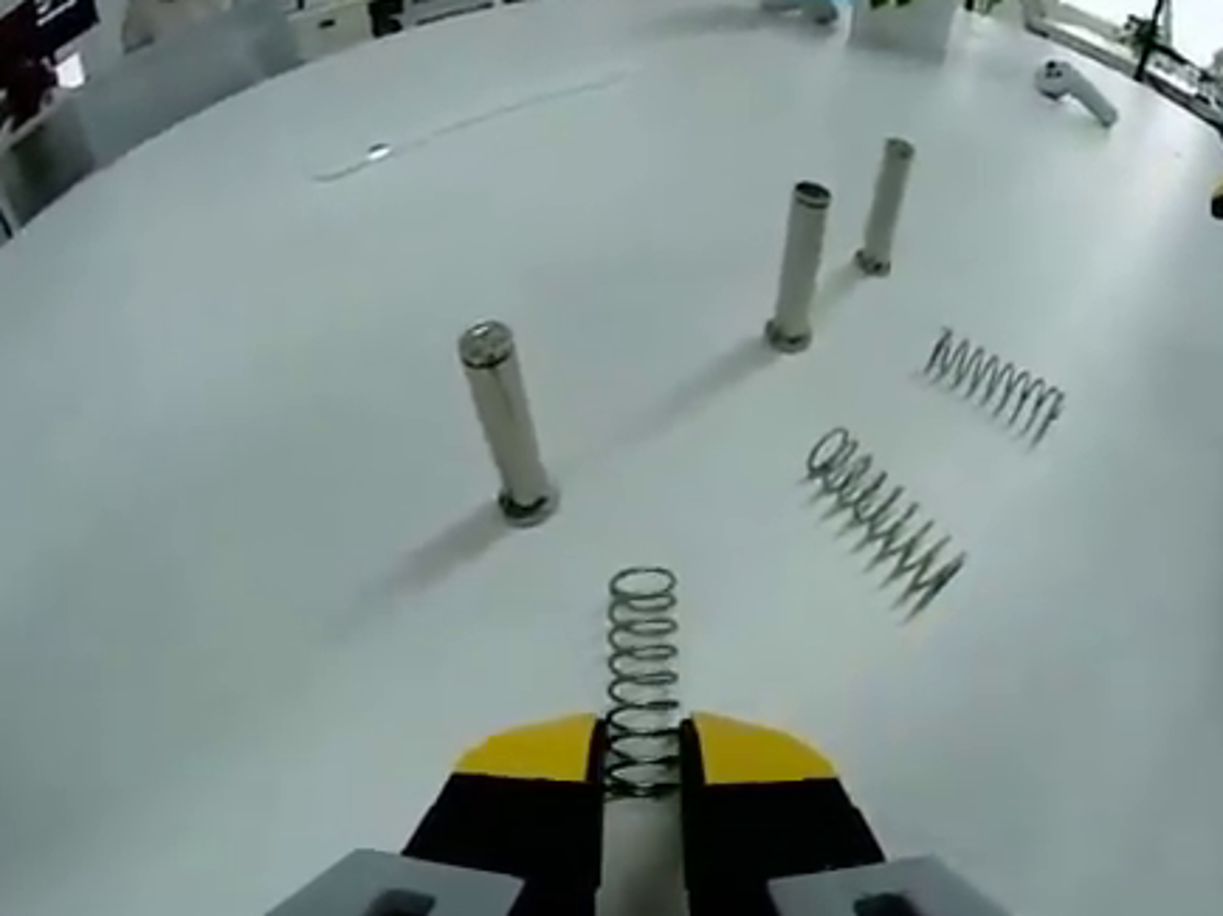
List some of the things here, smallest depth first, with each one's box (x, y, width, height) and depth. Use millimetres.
1. metal cylindrical rod: [459, 321, 99, 206], 115 mm
2. metal cylindrical rod: [857, 138, 59, 138], 194 mm
3. metal cylindrical rod: [764, 180, 67, 172], 195 mm

